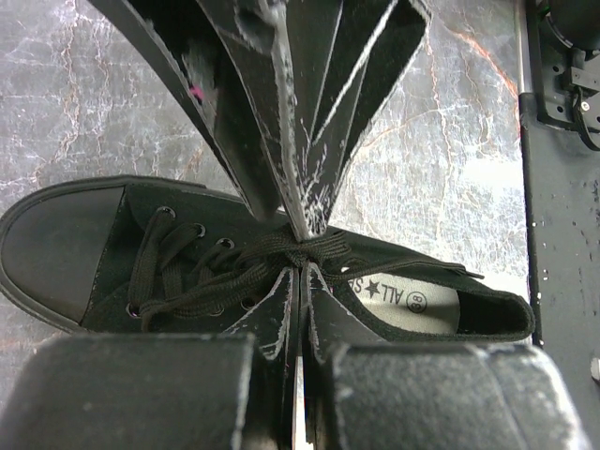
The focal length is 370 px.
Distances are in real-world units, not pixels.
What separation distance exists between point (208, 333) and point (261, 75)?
4.75 inches

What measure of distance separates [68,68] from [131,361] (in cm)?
26.0

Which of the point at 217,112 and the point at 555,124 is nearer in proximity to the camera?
the point at 217,112

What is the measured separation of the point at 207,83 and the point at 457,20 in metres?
0.296

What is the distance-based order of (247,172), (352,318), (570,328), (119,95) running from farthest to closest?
(570,328), (119,95), (247,172), (352,318)

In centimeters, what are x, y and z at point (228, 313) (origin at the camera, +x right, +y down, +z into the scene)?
(-3.5, 3.9, 16.5)

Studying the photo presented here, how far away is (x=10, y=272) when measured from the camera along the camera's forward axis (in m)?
0.153

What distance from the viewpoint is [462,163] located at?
27.7 centimetres

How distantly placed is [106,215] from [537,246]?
28.5 cm

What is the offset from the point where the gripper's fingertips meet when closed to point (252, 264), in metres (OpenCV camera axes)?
(-0.020, -0.003, 0.003)

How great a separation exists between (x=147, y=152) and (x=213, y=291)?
119 mm

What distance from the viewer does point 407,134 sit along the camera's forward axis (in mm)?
272

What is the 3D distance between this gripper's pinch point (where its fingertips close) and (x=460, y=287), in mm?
86

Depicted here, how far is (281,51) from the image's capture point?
74 millimetres

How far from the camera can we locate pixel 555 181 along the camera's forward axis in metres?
0.291

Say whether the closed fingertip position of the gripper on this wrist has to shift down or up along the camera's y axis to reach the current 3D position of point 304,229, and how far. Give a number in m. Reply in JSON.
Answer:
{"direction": "up", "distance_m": 0.018}

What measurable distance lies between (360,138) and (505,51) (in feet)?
0.916

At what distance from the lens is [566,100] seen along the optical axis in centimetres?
30.4

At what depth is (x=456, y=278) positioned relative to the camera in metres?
0.186

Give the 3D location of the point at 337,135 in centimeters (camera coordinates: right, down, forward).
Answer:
(1.0, -2.8, 11.4)

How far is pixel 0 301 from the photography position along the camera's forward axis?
18.8 cm

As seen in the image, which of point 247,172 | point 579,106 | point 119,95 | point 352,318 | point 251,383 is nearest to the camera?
point 251,383

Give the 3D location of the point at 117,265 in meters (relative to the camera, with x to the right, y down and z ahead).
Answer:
(-0.083, 0.018, 0.161)

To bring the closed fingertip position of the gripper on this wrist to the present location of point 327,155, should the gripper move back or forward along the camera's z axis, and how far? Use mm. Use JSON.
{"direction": "back", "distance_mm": 35}

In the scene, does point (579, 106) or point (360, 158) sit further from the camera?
point (579, 106)

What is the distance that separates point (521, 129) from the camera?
30.0 cm

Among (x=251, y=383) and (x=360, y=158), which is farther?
(x=360, y=158)
